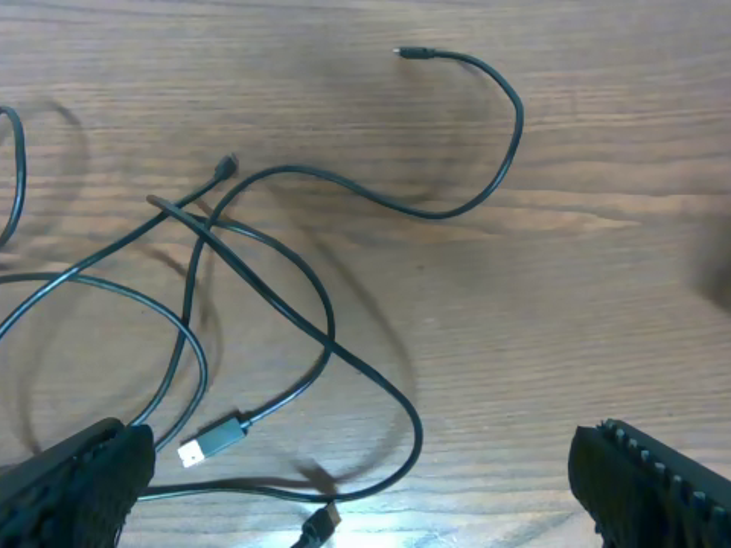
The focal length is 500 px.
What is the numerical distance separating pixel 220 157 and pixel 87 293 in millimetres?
124

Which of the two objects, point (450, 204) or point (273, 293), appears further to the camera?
point (450, 204)

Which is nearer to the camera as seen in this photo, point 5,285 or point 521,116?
point 5,285

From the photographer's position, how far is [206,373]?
0.305 meters

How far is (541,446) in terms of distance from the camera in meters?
0.312

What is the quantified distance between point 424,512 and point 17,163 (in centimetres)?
34.7

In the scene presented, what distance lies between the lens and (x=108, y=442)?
0.295ft

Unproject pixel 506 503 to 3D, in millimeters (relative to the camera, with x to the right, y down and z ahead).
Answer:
(86, 141, 302)

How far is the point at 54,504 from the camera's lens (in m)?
0.074

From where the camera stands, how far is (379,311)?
1.067ft

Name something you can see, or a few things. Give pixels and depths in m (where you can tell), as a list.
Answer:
- small plug (317, 527)
- USB plug (212, 446): 0.294 m

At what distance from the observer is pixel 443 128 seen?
0.358 meters

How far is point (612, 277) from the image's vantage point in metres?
0.340

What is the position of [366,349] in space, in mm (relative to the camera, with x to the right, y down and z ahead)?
(0, 48, 319)

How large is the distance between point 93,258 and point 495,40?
329 mm

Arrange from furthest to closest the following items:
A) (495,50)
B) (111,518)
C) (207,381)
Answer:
(495,50)
(207,381)
(111,518)

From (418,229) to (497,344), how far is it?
0.093 meters

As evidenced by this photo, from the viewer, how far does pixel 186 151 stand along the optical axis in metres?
0.342
